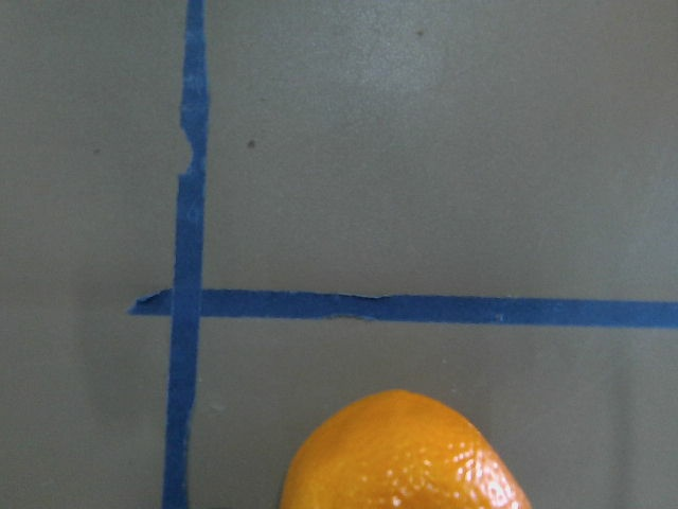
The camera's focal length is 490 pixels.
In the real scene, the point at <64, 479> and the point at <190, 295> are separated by 8 cm, point to point.
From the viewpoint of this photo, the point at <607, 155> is 18 cm away.
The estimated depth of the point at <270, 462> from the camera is 17 cm.
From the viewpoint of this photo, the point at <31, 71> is 17 cm away.
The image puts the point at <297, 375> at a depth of 18 cm.
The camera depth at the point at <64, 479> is 17 cm.
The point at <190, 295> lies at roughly 17 cm from the camera.
